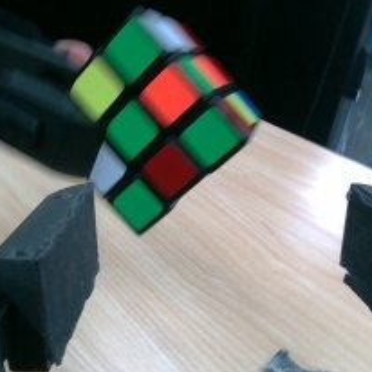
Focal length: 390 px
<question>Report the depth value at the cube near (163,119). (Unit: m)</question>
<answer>0.129 m</answer>
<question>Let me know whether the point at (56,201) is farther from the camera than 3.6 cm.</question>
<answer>yes</answer>
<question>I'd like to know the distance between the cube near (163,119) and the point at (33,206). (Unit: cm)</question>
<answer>26.7 cm</answer>
